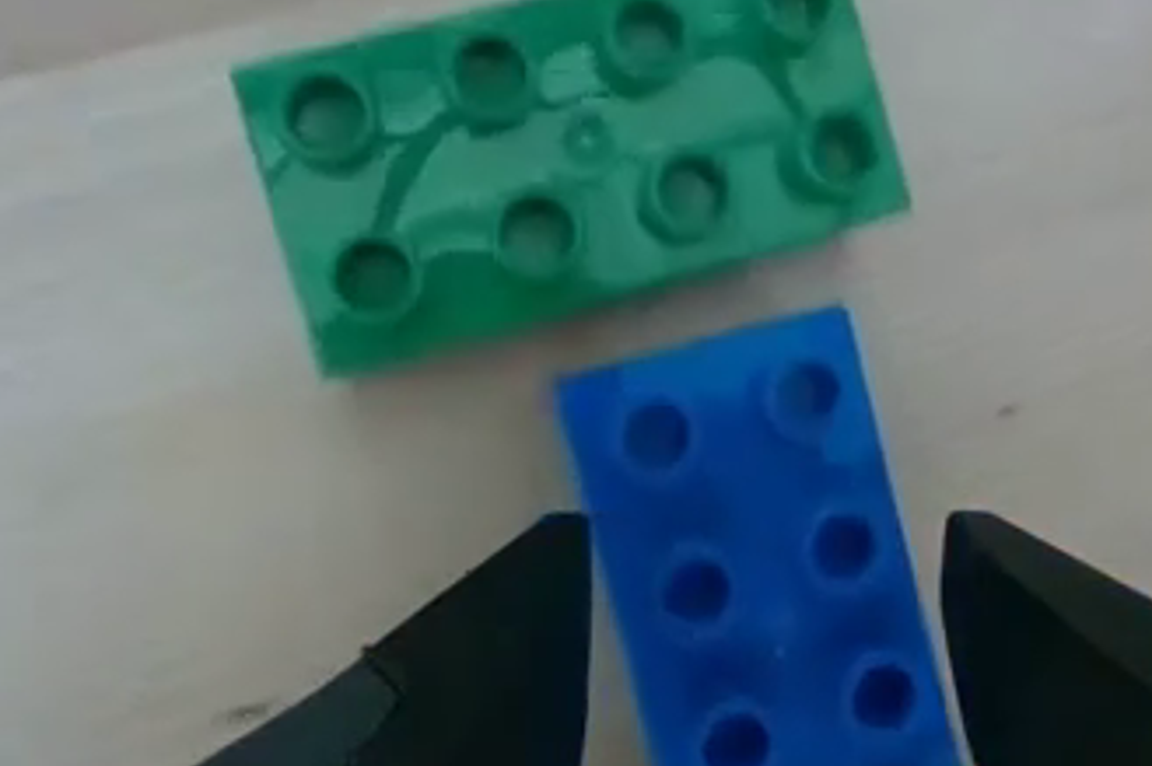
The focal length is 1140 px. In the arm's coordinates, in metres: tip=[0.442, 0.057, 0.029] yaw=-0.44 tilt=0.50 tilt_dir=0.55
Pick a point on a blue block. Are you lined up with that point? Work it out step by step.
Blue block: at (719, 431)
Where the gripper would land: (726, 564)
Error right in the image ≈ -0.001 m
Error up in the image ≈ 0.014 m
Image right, in the arm's axes = (cos(yaw), sin(yaw)) = (cos(-0.44), sin(-0.44)) = (0.905, -0.426)
Image up, in the arm's axes = (-sin(yaw), cos(yaw)) = (0.426, 0.905)
Move = error right × image right + error up × image up = -0.001 × (0.905, -0.426) + 0.014 × (0.426, 0.905) = (0.005, 0.013) m
Goal = tip + move = (0.442, 0.057) + (0.005, 0.013) = (0.447, 0.070) m
Distance to move = √(0.005² + 0.013²) = 0.014 m
Lined up (within 0.02 m)? 0.014 < 0.02, so yes
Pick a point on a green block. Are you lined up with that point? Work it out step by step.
Green block: at (547, 152)
Where the gripper would land: (726, 564)
Error right in the image ≈ -0.018 m
Error up in the image ≈ 0.043 m
Image right, in the arm's axes = (cos(yaw), sin(yaw)) = (cos(-0.44), sin(-0.44)) = (0.905, -0.426)
Image up, in the arm's axes = (-sin(yaw), cos(yaw)) = (0.426, 0.905)
Move = error right × image right + error up × image up = -0.018 × (0.905, -0.426) + 0.043 × (0.426, 0.905) = (0.002, 0.047) m
Goal = tip + move = (0.442, 0.057) + (0.002, 0.047) = (0.444, 0.104) m
Distance to move = √(0.002² + 0.047²) = 0.047 m
Lined up (within 0.02 m)? 0.047 ≥ 0.02, so no
